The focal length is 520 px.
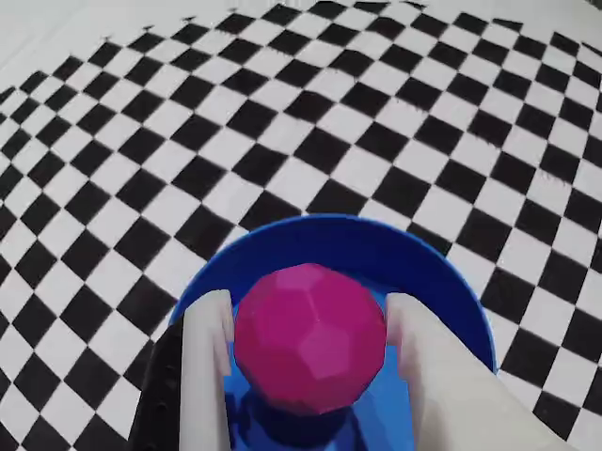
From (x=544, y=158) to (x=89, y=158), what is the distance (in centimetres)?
22.7

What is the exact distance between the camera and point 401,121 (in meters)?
0.24

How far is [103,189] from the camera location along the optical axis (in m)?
0.22

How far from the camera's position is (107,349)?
0.595 ft

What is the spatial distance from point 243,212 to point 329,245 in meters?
0.05

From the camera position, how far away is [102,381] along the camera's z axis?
0.571 ft

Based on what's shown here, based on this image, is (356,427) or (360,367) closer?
(360,367)

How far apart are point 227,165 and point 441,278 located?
0.369 ft

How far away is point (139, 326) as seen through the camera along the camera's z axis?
187 millimetres

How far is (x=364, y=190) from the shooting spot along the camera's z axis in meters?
0.22

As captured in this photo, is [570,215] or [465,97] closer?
[570,215]

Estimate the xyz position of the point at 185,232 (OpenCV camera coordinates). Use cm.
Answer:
(-6.4, 0.4, 21.0)

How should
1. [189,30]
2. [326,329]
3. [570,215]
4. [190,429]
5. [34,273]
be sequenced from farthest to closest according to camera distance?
[189,30] > [570,215] > [34,273] > [326,329] > [190,429]

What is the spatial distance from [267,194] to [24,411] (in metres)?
0.15

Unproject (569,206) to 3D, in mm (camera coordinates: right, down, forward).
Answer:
(108, -7, 221)

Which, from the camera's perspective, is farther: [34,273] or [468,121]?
[468,121]

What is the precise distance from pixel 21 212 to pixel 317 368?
0.628 ft

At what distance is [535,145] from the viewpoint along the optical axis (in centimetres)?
23.9

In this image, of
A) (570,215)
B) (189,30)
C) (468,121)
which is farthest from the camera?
(189,30)

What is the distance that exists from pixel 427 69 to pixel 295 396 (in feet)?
0.67

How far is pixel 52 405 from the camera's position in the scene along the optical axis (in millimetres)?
166

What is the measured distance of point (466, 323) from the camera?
163 millimetres

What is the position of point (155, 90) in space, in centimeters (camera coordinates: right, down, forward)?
(-9.9, -7.1, 25.5)
